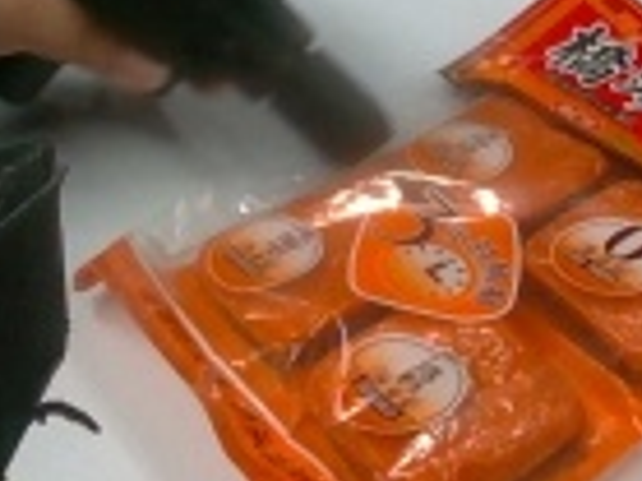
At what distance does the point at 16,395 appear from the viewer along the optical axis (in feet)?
0.284

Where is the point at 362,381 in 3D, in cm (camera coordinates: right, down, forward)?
(1.1, 3.8, 27.6)

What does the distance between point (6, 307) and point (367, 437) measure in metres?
0.191

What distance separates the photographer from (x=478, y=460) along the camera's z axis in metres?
0.259

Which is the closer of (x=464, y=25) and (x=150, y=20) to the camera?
(x=150, y=20)

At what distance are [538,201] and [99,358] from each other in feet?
0.484

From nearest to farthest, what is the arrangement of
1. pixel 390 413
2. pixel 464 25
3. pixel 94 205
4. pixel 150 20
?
pixel 390 413
pixel 150 20
pixel 94 205
pixel 464 25

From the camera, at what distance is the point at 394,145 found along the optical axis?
1.256 feet

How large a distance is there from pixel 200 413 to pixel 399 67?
0.185 meters

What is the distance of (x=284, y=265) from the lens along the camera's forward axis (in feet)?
1.011

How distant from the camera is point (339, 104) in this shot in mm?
352

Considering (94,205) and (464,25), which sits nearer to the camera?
(94,205)

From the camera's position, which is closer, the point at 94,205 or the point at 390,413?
the point at 390,413

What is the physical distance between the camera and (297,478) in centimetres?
26.1

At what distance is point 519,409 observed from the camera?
266mm

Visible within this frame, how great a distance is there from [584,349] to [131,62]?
0.174 m

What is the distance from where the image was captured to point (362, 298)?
295mm

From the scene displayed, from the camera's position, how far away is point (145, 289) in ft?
1.057

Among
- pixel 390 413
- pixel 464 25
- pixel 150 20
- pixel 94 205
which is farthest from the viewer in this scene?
pixel 464 25

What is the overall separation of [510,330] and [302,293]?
61mm

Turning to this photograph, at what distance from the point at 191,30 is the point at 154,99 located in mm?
109

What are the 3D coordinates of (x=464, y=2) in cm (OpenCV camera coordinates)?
(6.6, -11.0, 45.6)

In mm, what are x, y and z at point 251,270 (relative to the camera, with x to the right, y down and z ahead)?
(-21, 9, 310)
